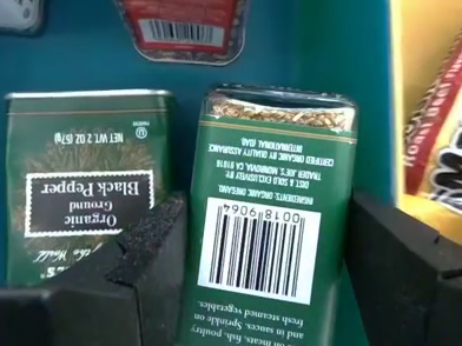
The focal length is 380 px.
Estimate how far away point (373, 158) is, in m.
0.11
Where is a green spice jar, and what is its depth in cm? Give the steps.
Position in the image: (276, 140)
Opposite edges: (190, 213), (344, 227)
Span in pixels = √((344 - 190)² + (227 - 213)²) = 155 px
Real span ≈ 3.8 cm
Depth = focal length · real span / span in pixels = 380 · 3.8 / 155 = 9.3 cm
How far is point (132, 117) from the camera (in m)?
0.13
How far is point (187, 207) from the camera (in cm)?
9.6
